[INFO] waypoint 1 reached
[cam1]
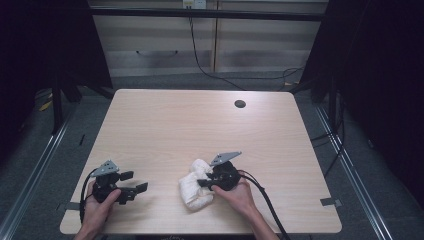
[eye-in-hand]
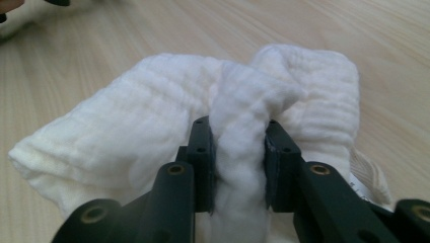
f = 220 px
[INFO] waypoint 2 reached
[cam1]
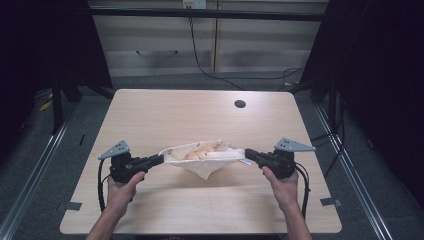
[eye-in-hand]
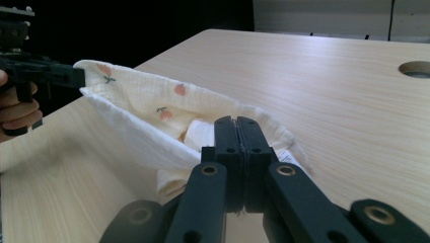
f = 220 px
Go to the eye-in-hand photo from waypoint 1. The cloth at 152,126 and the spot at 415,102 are 14 cm apart.
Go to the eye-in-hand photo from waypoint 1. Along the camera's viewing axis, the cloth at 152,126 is 11 cm out.
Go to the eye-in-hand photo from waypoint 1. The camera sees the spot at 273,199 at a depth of 7 cm.
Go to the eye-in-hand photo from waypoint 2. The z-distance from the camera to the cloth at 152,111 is 21 cm.
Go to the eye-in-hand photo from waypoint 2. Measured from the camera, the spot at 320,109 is 29 cm away.
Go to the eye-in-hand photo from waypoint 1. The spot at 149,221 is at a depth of 5 cm.
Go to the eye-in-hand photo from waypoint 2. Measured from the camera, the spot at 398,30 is 116 cm away.
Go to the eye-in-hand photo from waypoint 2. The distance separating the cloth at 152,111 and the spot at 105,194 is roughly 14 cm.
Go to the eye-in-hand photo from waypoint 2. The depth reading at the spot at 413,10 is 108 cm.
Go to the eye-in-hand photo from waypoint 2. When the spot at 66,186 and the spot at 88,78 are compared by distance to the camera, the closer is the spot at 88,78.
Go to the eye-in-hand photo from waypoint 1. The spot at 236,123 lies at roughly 9 cm from the camera.
